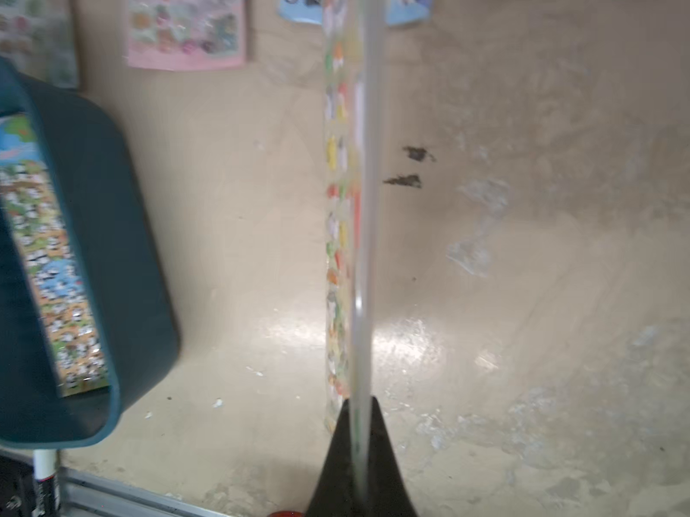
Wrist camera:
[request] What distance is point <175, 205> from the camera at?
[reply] Approximately 0.236 metres.
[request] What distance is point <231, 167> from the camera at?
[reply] Approximately 0.221 metres.
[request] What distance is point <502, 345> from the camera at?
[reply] Approximately 0.196 metres.
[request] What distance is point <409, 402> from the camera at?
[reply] Approximately 0.219 metres.
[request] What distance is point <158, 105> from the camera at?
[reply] Approximately 0.227 metres.
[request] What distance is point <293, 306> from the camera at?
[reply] Approximately 0.227 metres.
